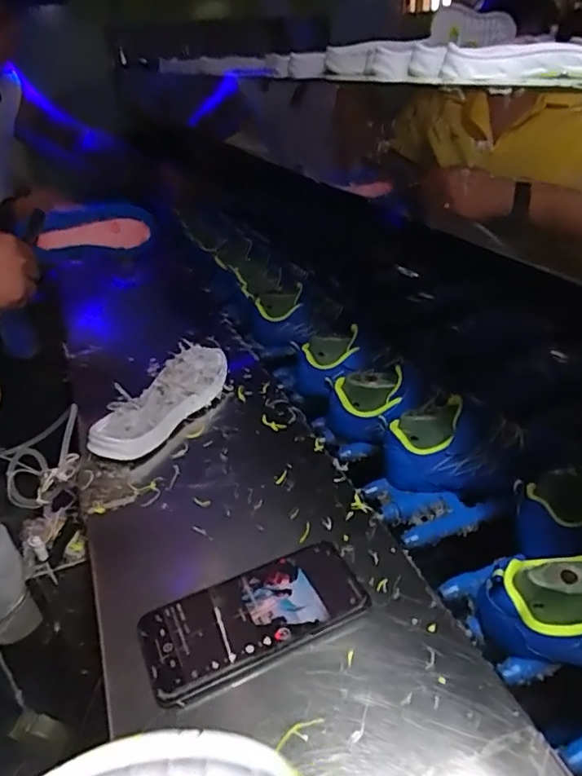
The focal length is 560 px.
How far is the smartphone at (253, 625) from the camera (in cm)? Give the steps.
Edge pixels: (146, 669), (353, 574)
Physical span parallel to the image plane ≈ 16.7 cm
Span in the image = sqrt((353 - 146)^2 + (669 - 574)^2) = 228 px
Depth = focal length * physical span / span in the image = 560 * 16.7 / 228 = 41.0 cm
